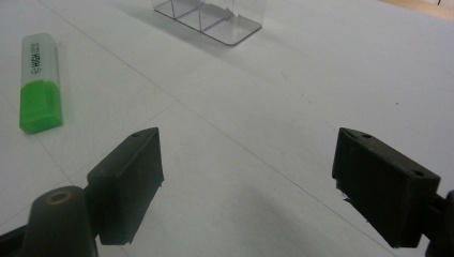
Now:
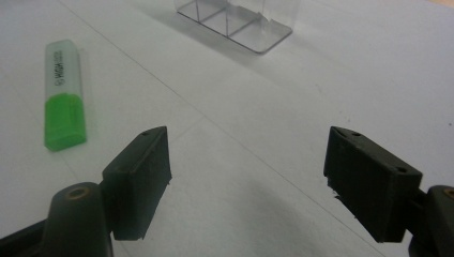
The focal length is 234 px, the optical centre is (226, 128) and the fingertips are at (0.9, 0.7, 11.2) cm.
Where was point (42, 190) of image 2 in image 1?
[16, 169]
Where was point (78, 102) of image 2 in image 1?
[55, 88]
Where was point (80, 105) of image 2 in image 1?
[56, 91]
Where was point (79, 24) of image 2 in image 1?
[58, 20]
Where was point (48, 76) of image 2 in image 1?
[25, 65]
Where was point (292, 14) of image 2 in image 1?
[261, 12]
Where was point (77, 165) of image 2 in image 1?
[53, 145]
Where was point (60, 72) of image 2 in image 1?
[37, 61]
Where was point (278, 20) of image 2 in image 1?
[248, 17]
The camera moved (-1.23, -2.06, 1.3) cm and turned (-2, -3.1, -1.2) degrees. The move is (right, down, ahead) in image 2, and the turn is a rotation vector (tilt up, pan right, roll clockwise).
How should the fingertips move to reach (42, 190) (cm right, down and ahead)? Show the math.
Same point in image 1: (16, 169)
Lens distortion: small
Corrected for the turn = (16, 169) rotated by (2, 3.1, 1.2) degrees = (38, 155)
Shift in y = 155 - 190 = -35 px
Pixels from centre = 155 - 128 = 27 px
Depth = (focal length * move down - pixels from centre * move ahead) / shift = (234 * (-2.06) - 27 * 1.3) / (-35) = (-482.04 - 35.1) / (-35) = -517.14 / (-35) = 14.8 cm
Right of the camera ≈ -11.8 cm
Down from the camera ≈ 4.0 cm
Offset = (right, down, depth) - fingertips = (-11.8, 4.0, 14.8) - (0.9, 0.7, 11.2) = (-12.7, 3.3, 3.6) cm
Between the fingers? no
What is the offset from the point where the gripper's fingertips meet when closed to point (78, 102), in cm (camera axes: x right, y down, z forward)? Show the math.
Same point in image 1: (55, 88)
Lens distortion: small
Corrected for the turn = (55, 88) rotated by (2, 3.1, 1.2) degrees = (74, 78)
Shift in y = 78 - 102 = -24 px
Pixels from centre = 78 - 128 = -50 px
Depth = (focal length * move down - pixels from centre * move ahead) / shift = (234 * (-2.06) - (-50) * 1.3) / (-24) = (-482.04 - (-65)) / (-24) = -417.04 / (-24) = 17.4 cm
Right of the camera = (x - centre x) * depth / focal length = (78 - 226) * 17.4 / 234 = -11.0 cm
Down from the camera = (y - centre y) * depth / focal length = (102 - 128) * 17.4 / 234 = -1.9 cm
Offset = (right, down, depth) - fingertips = (-11.0, -1.9, 17.4) - (0.9, 0.7, 11.2) = (-11.9, -2.6, 6.2) cm
Between the fingers? no
